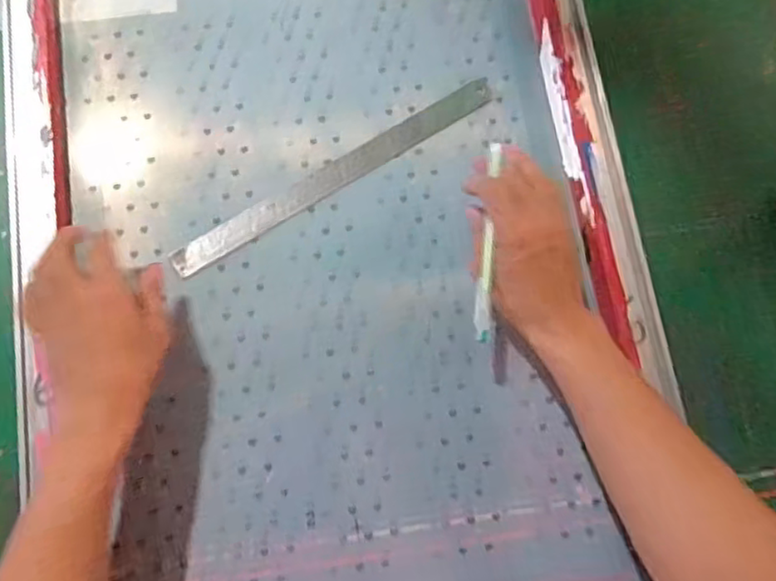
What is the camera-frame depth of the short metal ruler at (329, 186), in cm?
59.7
